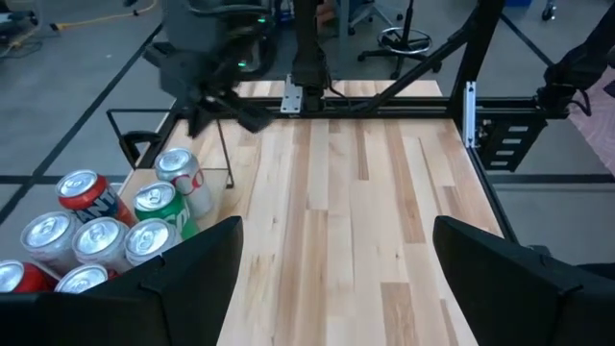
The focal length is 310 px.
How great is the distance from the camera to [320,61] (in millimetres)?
700

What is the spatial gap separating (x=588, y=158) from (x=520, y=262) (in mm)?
2383

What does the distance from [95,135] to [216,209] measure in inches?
76.14

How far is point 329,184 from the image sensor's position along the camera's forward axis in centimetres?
65.6

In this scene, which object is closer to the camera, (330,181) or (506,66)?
(330,181)

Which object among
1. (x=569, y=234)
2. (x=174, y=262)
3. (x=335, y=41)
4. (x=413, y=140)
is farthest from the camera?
(x=335, y=41)

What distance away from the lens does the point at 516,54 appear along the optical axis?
8.377ft

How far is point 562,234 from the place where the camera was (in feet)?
4.87

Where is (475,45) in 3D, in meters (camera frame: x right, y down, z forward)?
(0.356, -0.280, 0.667)

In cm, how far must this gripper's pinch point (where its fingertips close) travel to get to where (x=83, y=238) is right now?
40.4

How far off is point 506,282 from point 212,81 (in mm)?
338

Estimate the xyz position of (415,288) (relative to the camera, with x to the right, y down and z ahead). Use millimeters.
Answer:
(169, 183, 498)

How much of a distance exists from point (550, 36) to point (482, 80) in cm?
110.9

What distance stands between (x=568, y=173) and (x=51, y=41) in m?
4.34

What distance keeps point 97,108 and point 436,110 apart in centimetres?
236.7

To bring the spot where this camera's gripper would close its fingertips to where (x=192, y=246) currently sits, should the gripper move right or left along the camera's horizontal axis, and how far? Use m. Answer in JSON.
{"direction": "left", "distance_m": 0.040}

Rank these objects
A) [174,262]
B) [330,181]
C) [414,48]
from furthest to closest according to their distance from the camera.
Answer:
[414,48] → [330,181] → [174,262]

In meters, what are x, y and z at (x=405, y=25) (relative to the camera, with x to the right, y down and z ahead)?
(0.683, -1.070, 2.212)

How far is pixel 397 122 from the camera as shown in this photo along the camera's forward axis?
2.609 feet

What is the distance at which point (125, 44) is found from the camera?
114.50 inches

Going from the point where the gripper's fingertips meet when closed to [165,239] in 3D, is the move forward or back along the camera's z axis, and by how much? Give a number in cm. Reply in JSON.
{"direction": "forward", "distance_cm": 27.2}

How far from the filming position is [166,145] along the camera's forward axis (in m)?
0.75

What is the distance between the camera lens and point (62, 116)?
2174 millimetres

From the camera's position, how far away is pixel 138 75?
2520 mm

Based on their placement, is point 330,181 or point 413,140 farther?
point 413,140

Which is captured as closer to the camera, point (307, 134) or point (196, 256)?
point (196, 256)

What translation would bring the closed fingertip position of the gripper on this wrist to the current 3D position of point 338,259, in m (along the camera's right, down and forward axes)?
(0.039, 0.126, 0.428)
